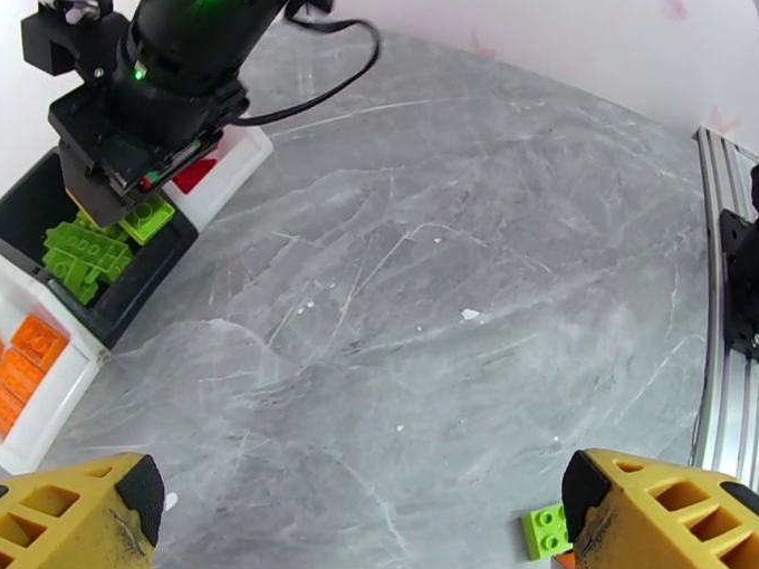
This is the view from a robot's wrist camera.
Would pushing the green lego at column 545, row 530 toward the gripper mean moving it rightward in the camera's view? Answer: No
In this photo, which edge of the metal rail at column 736, row 403 faces toward the green lego at column 545, row 530: right or left? Answer: Left
Scanning this photo from bottom to top, which do you reach first, the metal rail at column 736, row 403 or the green lego at column 545, row 530? Answer: The green lego
